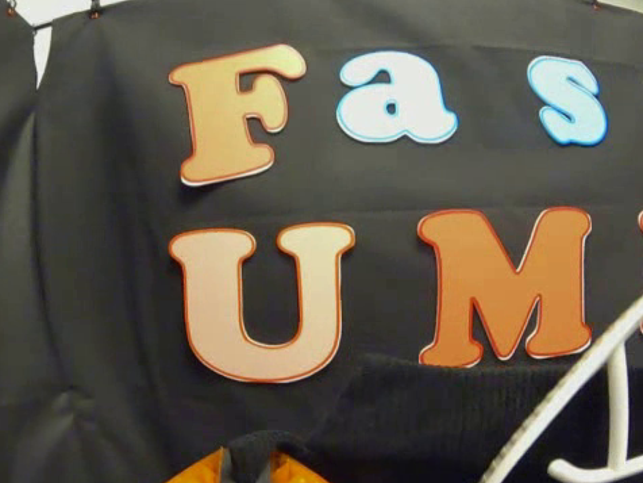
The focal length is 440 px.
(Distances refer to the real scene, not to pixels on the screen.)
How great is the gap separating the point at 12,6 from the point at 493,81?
1.17 meters

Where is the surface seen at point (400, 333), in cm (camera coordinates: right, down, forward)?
(13.7, 17.3, 70.8)

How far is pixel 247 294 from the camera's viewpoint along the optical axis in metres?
0.72

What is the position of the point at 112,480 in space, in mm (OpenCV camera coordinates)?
(-377, 525, 637)

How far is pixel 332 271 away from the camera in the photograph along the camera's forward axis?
713mm

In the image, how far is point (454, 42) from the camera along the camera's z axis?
2.756 ft

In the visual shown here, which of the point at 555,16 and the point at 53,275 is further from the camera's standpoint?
the point at 555,16

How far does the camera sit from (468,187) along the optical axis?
748 millimetres

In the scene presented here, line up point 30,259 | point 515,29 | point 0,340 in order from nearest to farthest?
point 0,340
point 30,259
point 515,29

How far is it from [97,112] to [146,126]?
0.449 feet

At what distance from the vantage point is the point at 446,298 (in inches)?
28.05

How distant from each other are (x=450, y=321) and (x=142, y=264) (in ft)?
1.86

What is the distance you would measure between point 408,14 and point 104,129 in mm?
747

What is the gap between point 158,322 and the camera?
73.3 centimetres

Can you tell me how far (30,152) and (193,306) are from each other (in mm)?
518

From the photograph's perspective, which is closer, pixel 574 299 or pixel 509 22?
pixel 574 299

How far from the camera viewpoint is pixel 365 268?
0.72 meters

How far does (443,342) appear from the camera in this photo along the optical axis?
0.71 meters

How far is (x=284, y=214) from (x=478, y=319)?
401 millimetres

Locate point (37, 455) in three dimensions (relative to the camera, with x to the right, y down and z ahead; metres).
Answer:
(-0.472, 0.424, 0.539)

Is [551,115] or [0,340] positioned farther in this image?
[551,115]

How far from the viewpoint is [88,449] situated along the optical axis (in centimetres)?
62.7

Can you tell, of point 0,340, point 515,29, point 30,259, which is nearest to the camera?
point 0,340
